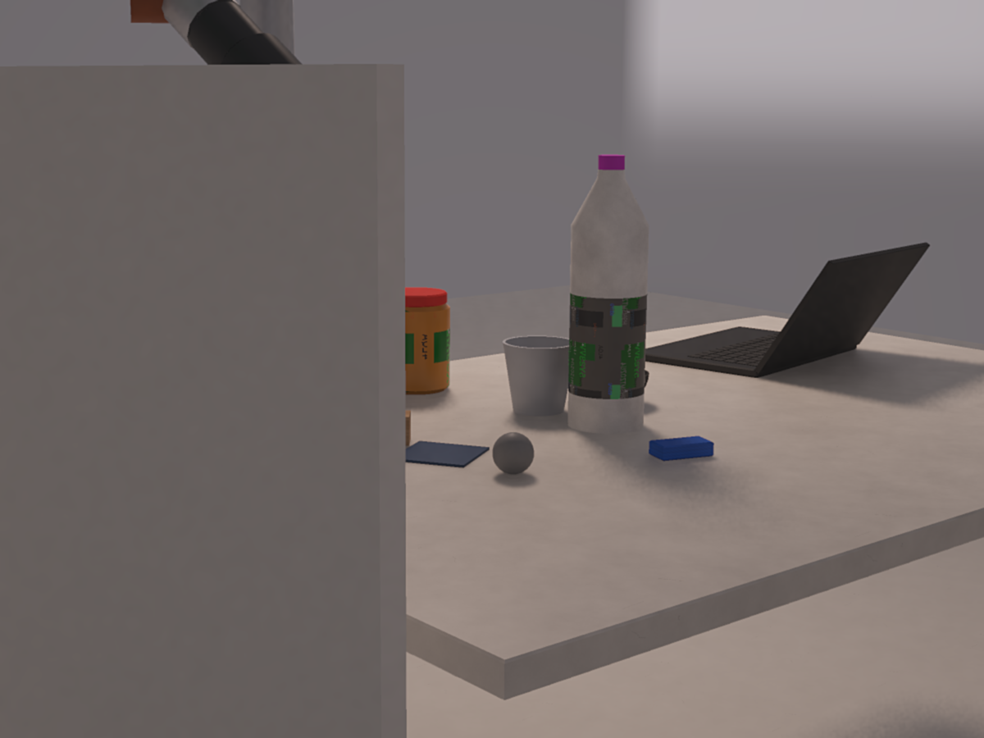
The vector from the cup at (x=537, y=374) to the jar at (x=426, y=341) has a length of 0.18 meters.
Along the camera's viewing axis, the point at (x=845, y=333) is 2.13 meters out.
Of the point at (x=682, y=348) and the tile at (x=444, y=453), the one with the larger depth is the point at (x=682, y=348).
